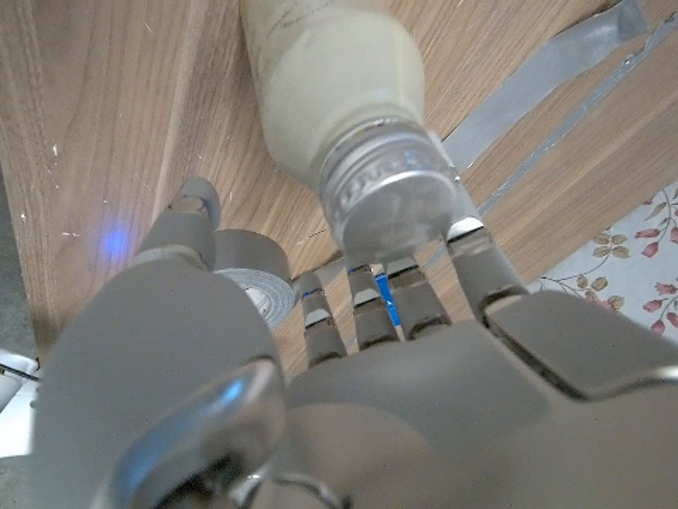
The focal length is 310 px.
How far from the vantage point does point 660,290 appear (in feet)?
1.595

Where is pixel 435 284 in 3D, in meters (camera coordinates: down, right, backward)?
(0.045, 0.153, -0.525)

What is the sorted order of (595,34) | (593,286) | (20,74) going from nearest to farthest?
(20,74)
(595,34)
(593,286)

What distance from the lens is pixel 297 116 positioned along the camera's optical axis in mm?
106

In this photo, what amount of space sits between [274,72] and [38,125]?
0.213 m

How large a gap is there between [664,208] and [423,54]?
467 mm

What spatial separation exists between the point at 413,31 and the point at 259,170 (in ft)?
0.506

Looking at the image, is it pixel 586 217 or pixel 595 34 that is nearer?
pixel 595 34

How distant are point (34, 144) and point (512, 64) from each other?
0.381 metres

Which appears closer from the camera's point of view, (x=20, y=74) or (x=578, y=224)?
(x=20, y=74)

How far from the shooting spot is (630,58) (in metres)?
0.314

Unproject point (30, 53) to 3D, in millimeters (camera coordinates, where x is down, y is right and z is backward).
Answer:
(-114, -190, -177)

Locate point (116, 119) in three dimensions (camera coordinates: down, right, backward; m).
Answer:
(-0.091, -0.164, -0.217)

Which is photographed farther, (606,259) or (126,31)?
(606,259)

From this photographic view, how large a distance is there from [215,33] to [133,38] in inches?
2.00

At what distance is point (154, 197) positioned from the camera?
269 millimetres

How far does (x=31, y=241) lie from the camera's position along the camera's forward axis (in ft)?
0.863

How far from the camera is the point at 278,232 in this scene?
34.4cm

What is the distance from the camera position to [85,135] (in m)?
0.217

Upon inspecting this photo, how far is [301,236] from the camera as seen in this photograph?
35.9 cm

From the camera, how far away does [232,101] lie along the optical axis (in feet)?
0.765

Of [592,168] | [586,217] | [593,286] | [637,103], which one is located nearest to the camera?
[637,103]

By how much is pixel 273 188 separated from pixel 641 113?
0.396 m
